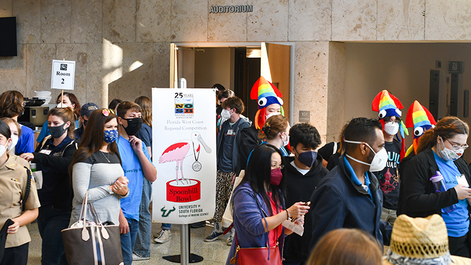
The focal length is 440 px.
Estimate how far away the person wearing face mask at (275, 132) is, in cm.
358.6
